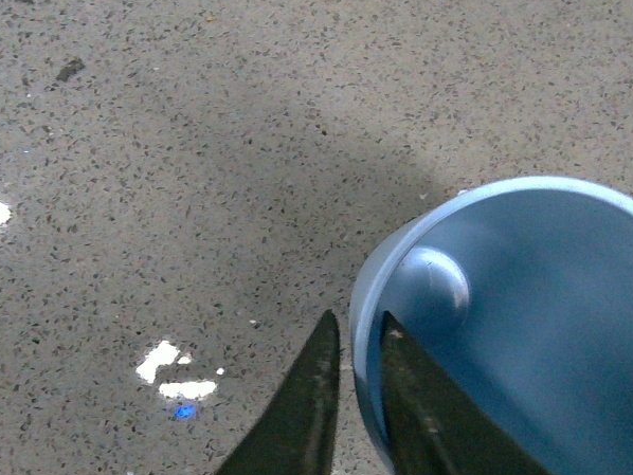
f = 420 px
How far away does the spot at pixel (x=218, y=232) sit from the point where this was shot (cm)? 19 centimetres, roughly.
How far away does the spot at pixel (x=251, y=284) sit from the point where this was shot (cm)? 19 centimetres, roughly.
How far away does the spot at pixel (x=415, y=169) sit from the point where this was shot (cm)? 21 centimetres, roughly.
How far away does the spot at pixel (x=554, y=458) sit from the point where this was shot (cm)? 12 centimetres, roughly.
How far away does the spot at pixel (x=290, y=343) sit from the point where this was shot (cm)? 18 centimetres, roughly.
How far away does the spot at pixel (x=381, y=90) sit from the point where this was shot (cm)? 21 centimetres, roughly.
